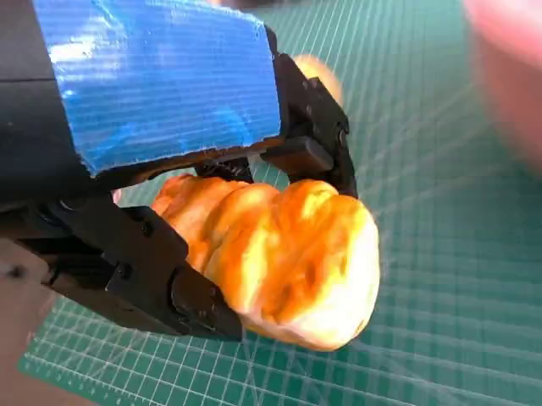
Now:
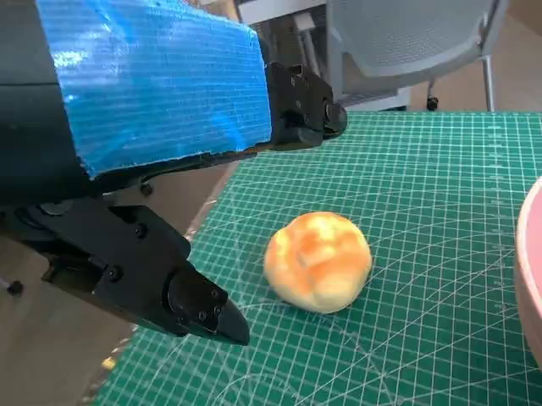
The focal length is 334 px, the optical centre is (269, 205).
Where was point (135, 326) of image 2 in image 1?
hidden
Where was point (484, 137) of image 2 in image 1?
out of view
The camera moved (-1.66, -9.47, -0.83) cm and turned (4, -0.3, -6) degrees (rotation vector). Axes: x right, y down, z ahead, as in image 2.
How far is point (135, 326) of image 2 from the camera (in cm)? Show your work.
Match in image 1: hidden, so can't triangulate
Estimated depth ≈ 27.4 cm
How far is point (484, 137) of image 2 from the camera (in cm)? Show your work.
Match in image 1: out of view, so can't triangulate
Estimated depth ≈ 32.4 cm
